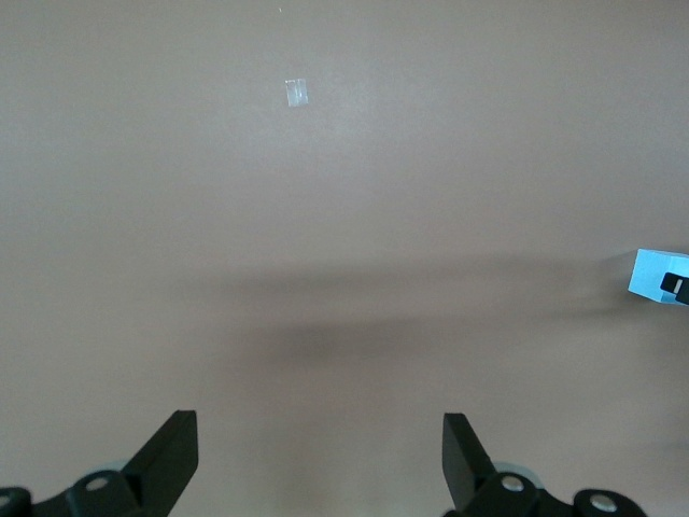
the blue block at (654, 275)-pixel (627, 427) closer to camera ... The blue block at (654, 275).
nearer to lens (pixel (177, 74) / pixel (580, 456)) ... Pixel (177, 74).
distance camera to pixel (307, 393) ... 0.594 metres.
pixel (467, 478) compared to pixel (505, 180), nearer ... Pixel (467, 478).
pixel (524, 502) camera distance ... 0.098 metres.
